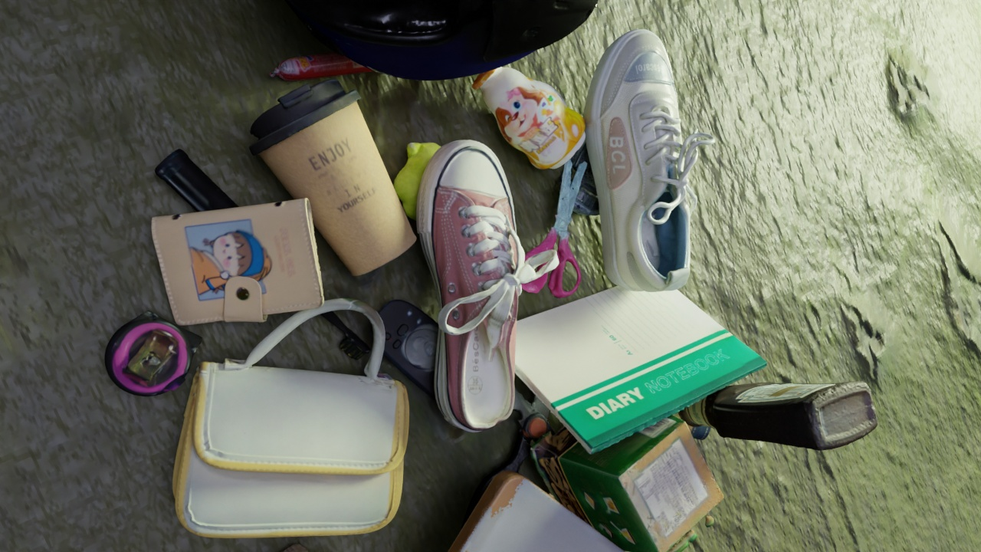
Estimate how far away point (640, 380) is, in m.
0.623
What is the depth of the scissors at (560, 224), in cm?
66.2
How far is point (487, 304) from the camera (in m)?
0.517
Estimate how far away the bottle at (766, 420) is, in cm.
59.9
